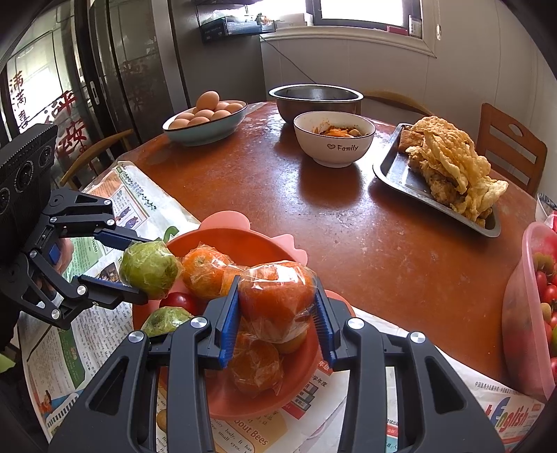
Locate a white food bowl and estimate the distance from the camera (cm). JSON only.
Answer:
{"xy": [334, 138], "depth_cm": 22.5}

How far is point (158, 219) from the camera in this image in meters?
0.23

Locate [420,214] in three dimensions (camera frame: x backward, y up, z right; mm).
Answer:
(-213, 19, 174)

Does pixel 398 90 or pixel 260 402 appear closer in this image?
pixel 260 402

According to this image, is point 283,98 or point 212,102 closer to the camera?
point 283,98

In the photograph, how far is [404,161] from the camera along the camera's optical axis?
290 mm

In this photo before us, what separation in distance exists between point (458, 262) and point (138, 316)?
304 mm

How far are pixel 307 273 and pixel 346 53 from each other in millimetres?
1129

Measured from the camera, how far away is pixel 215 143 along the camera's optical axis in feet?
1.24

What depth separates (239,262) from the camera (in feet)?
0.59

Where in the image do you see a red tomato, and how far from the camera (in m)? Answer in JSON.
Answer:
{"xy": [179, 301], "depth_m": 0.138}

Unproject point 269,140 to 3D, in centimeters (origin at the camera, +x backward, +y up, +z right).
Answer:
(-36.1, 16.1, -1.1)

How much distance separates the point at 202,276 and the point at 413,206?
0.24 metres

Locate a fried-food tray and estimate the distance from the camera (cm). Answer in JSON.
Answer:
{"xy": [449, 167], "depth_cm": 18.8}

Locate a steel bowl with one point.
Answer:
(315, 99)

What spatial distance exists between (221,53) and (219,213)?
0.95 meters

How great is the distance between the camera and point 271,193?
0.839ft

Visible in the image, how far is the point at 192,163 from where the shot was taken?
0.33m

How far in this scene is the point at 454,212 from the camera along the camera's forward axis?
0.600 ft

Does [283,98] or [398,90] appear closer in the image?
[283,98]

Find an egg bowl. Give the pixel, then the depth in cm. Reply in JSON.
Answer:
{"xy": [205, 120], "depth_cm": 34.7}

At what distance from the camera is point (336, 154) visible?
0.24 metres
